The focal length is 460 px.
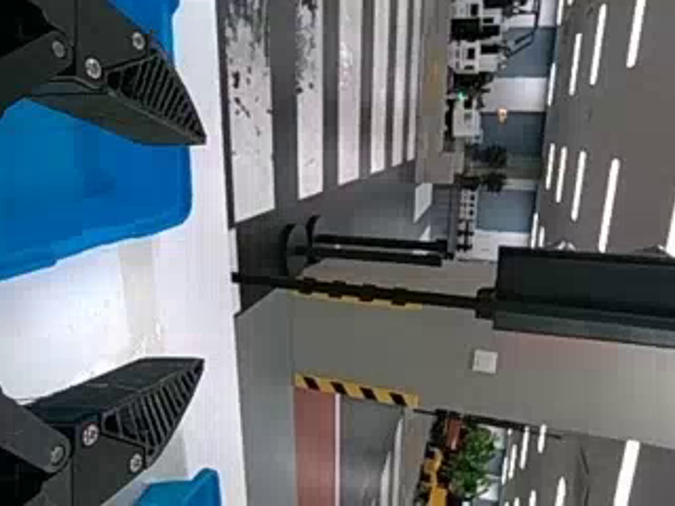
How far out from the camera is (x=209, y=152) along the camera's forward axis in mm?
626

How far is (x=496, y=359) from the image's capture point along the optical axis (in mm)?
2480

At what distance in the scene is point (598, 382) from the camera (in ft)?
7.625

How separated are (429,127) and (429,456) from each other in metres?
7.541

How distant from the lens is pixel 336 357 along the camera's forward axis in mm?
2812

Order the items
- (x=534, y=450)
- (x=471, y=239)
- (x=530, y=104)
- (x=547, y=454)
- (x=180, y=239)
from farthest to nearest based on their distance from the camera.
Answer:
(x=471, y=239) → (x=530, y=104) → (x=534, y=450) → (x=547, y=454) → (x=180, y=239)

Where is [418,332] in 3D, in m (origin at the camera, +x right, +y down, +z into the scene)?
(0.468, 0.454, 2.602)

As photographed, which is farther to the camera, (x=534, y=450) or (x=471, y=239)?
(x=471, y=239)

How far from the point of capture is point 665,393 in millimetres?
2221

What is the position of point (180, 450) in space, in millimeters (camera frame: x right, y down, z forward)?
(-209, 264, 619)

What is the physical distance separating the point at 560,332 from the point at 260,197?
1.519m

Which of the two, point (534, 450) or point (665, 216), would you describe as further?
point (534, 450)

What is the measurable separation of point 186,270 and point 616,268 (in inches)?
61.06

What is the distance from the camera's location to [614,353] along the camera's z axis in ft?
7.415

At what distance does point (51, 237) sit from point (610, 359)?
2580mm

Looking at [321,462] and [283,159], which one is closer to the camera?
[283,159]

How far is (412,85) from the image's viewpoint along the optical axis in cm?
580.5

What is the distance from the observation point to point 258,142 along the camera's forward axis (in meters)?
2.278

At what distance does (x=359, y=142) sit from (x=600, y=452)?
456.2 centimetres

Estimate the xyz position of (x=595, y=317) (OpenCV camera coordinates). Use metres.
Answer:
(0.902, 0.225, 1.541)

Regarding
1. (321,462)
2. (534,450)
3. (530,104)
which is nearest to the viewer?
(321,462)

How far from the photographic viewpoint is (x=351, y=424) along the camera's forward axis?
4.404 metres

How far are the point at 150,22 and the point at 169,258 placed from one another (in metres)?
0.264
